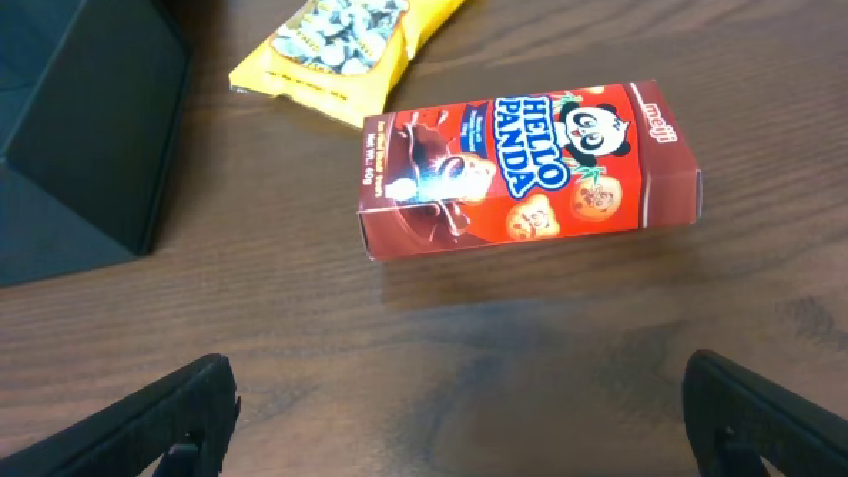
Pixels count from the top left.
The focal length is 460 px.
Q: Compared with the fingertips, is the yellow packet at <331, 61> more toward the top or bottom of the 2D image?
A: The yellow packet at <331, 61> is closer to the top edge than the fingertips.
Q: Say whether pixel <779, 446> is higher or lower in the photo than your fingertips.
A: Pixel <779, 446> is lower in the photo.
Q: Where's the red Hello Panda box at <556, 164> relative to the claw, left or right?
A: I'm going with right.
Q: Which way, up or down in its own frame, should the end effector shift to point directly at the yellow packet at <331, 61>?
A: It's up in the gripper's frame.
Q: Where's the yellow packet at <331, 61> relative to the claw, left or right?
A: I'm going with left.
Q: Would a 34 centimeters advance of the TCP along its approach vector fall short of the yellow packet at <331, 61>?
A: No.
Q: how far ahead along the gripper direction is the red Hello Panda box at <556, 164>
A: About 11.2 centimeters, forward only.
